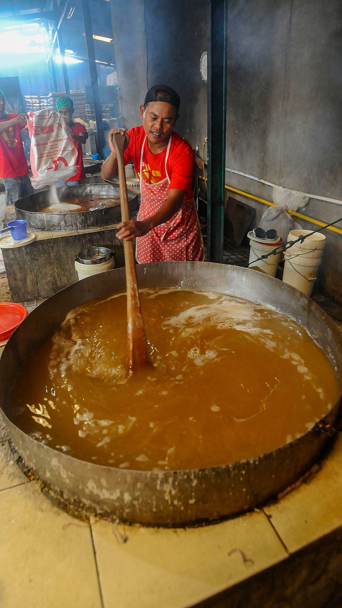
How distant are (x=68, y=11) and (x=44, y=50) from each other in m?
16.7

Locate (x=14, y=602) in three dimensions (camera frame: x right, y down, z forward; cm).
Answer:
(-51, 97, 114)

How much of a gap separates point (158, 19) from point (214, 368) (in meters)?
9.34

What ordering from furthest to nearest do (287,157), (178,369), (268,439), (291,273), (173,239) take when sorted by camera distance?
(287,157)
(291,273)
(173,239)
(178,369)
(268,439)

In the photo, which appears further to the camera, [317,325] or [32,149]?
[32,149]

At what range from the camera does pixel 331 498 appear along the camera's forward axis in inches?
55.1

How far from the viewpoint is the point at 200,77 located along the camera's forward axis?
686 cm

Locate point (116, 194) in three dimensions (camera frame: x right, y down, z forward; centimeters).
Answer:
(-90, -181, 580)

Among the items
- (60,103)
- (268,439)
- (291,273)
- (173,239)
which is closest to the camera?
(268,439)

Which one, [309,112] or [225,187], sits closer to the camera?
[309,112]

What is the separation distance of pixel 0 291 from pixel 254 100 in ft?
15.6

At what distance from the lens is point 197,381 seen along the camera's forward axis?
192 cm

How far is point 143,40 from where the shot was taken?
893cm

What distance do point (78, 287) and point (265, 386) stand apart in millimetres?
1583

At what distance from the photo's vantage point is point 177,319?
101 inches

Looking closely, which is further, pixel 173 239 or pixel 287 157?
pixel 287 157

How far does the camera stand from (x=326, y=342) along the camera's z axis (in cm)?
209

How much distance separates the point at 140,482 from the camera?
1253mm

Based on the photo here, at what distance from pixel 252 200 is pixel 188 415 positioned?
16.3 feet

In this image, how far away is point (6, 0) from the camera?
12.4 meters

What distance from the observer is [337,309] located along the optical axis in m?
4.08

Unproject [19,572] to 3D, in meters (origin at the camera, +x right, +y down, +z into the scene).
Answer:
(-0.52, 0.93, 1.22)

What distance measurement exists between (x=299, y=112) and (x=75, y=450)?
4.69 metres
